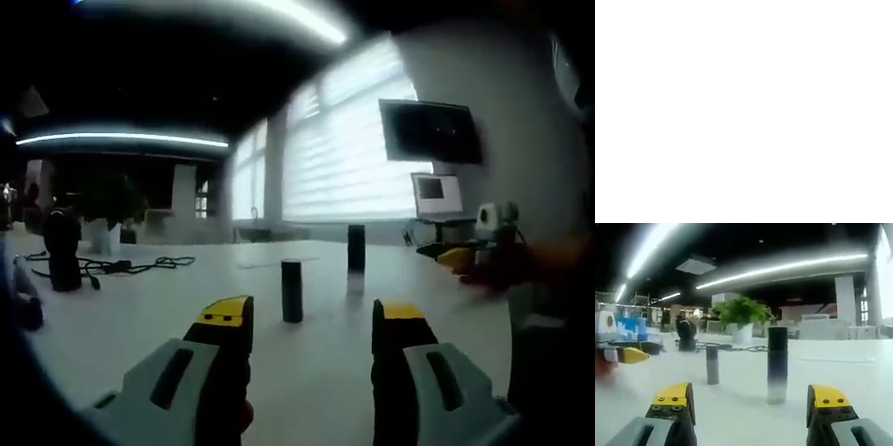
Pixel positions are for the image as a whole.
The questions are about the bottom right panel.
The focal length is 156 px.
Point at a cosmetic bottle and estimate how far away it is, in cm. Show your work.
Location: (776, 364)
Opposite edges: (767, 364), (787, 365)
Apparent size = √((787 - 767)² + (365 - 364)²) = 20 px
True size ≈ 3.0 cm
Distance from the camera = focal length × true size / apparent size = 156 × 3.0 / 20 = 23.4 cm
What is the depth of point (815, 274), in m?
4.559
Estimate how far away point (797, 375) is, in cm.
34.8
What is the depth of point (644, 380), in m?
0.244
